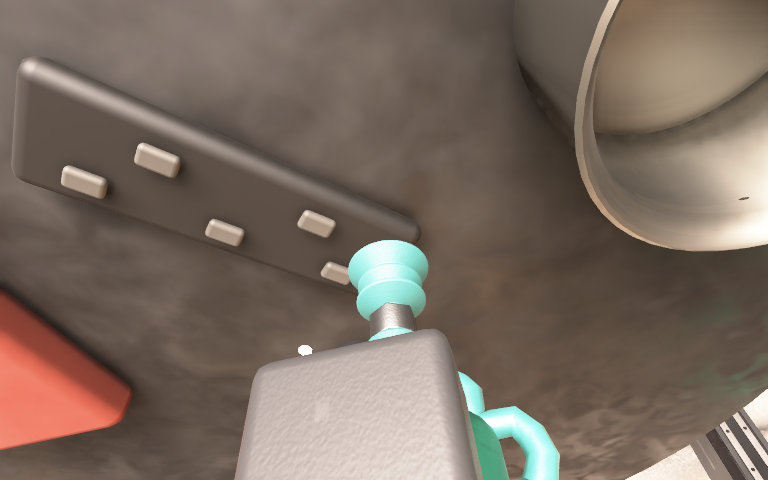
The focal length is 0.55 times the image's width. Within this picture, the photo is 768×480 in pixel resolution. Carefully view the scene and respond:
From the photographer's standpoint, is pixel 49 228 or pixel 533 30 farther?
pixel 49 228

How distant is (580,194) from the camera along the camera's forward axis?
0.619ft

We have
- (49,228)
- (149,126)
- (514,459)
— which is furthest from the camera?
(514,459)

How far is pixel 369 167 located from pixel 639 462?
0.398 metres

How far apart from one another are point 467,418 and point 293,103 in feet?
0.412

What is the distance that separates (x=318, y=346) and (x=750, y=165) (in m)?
0.208

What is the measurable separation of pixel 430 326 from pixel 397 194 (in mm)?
93

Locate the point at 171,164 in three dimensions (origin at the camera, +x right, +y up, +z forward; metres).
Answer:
(-0.073, 0.026, 0.149)

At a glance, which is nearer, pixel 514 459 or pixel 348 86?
pixel 348 86

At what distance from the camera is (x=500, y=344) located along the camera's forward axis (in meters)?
0.259

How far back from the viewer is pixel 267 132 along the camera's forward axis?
0.528ft

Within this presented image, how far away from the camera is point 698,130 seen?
0.520 ft

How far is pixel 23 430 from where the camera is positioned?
0.789ft

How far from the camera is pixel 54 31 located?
5.29 inches

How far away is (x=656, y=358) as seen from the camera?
0.918 feet

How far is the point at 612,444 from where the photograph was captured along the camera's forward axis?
364mm

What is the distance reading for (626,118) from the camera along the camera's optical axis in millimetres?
161

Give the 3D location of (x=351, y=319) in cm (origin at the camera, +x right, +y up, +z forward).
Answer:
(-1.8, -4.3, 23.5)

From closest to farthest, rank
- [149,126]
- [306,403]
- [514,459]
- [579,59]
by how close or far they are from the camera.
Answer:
[306,403] < [579,59] < [149,126] < [514,459]

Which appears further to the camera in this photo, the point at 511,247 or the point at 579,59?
the point at 511,247

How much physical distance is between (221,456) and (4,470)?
162 mm

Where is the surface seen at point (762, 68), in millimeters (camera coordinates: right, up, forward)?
(132, 60, 152)

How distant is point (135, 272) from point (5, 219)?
52 millimetres
